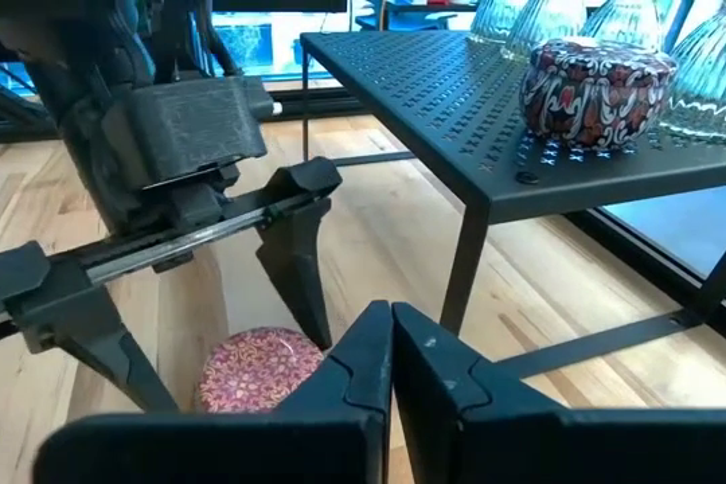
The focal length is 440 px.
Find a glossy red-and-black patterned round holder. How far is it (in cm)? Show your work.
Position in the image: (596, 81)
Edge pixels: (524, 76), (659, 111)
Size in pixels = √((659 - 524)² + (111 - 76)²) = 139 px
True size ≈ 5.9 cm
Distance = focal length × true size / size in pixels = 440 × 5.9 / 139 = 18.7 cm
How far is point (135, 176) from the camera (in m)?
0.166
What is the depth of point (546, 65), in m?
0.193
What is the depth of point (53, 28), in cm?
16.5
